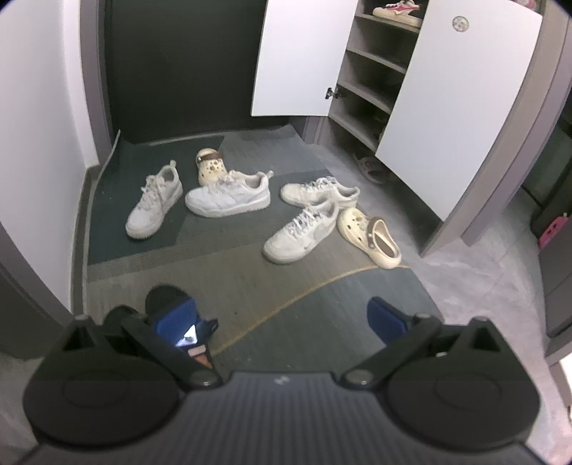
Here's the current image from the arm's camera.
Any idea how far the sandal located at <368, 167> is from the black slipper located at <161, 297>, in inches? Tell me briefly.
Around 40.8 inches, point to point.
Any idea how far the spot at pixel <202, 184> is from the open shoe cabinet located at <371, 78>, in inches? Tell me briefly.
Around 38.0 inches, point to point.
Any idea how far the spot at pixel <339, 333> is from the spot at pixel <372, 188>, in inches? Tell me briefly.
Around 28.4 inches, point to point.
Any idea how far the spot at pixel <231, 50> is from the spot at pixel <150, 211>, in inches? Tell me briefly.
Around 30.6 inches, point to point.
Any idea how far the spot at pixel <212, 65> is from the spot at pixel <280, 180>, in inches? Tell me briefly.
Around 23.8 inches, point to point.
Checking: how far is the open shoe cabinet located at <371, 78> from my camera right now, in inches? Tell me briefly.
Depth: 43.7 inches.
